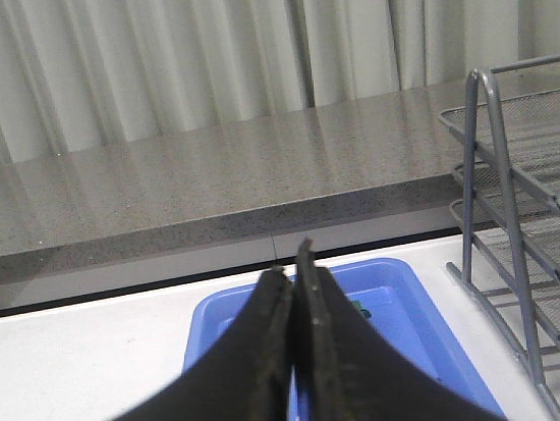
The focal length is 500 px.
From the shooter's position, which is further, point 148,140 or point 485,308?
point 148,140

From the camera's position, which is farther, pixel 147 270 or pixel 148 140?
pixel 148 140

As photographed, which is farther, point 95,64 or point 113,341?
point 95,64

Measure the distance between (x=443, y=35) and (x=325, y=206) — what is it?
2.546 ft

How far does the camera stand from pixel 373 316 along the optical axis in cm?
57.2

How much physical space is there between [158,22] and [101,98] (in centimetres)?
25.3

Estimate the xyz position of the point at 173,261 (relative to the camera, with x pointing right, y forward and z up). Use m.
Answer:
(-0.153, 0.729, -0.073)

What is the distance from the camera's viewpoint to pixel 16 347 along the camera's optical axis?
67.4cm

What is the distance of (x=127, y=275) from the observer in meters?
0.737

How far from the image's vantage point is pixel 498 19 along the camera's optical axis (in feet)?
4.002

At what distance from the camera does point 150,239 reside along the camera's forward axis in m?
0.709

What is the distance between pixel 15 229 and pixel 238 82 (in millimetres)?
657

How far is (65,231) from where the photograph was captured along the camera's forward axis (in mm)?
755

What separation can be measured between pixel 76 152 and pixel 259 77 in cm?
51.6

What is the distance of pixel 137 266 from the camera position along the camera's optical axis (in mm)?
731

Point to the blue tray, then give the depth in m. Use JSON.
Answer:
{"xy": [425, 311], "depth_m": 0.521}

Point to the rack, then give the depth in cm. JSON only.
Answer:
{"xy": [537, 198], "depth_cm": 36.4}

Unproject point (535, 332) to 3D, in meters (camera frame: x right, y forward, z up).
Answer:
(0.210, 0.414, -0.100)

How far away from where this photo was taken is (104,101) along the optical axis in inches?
51.51
